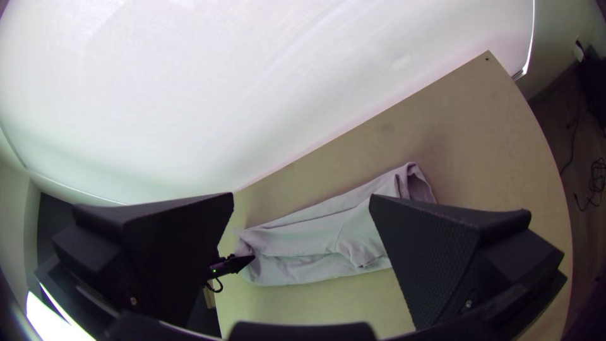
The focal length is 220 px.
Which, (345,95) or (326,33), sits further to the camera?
(345,95)

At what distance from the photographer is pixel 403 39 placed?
1.134ft

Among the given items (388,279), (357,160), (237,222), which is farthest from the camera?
(237,222)

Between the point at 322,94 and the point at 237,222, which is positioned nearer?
the point at 322,94

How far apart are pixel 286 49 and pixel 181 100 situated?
243 mm

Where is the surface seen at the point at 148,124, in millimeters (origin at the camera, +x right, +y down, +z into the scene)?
(-378, -49, 434)

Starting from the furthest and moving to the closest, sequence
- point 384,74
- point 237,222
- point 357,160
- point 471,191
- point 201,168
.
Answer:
point 237,222 > point 201,168 > point 357,160 > point 384,74 > point 471,191

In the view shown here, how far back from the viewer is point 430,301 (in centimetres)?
5.0

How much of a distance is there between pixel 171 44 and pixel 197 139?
28.7 cm

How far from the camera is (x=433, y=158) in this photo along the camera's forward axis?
360 mm

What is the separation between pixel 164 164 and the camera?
0.596 meters

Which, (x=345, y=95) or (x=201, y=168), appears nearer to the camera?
(x=345, y=95)

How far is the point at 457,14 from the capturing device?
287 millimetres

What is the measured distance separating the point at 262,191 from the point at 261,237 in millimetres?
154

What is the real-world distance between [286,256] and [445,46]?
0.656 m

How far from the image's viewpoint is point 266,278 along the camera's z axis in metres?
0.575

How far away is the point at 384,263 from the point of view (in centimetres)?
36.2

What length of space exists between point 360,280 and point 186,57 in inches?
21.79

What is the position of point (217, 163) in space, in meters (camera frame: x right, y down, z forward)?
(-0.264, 0.062, 0.642)

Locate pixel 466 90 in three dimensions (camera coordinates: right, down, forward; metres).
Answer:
(0.330, -0.107, 0.333)

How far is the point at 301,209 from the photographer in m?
0.563

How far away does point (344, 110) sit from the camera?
50.7 centimetres

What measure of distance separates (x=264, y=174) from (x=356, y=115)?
1.204 ft
